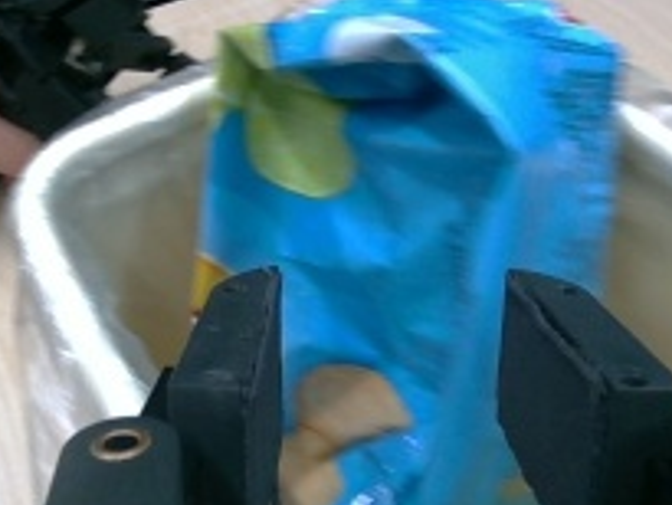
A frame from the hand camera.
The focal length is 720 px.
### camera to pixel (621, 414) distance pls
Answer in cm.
7 centimetres

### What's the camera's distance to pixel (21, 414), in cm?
30 centimetres

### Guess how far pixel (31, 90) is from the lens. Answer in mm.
317 millimetres

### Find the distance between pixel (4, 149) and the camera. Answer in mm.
332 millimetres

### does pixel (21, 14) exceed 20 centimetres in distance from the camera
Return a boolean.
True

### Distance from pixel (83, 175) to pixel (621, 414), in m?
0.16 metres

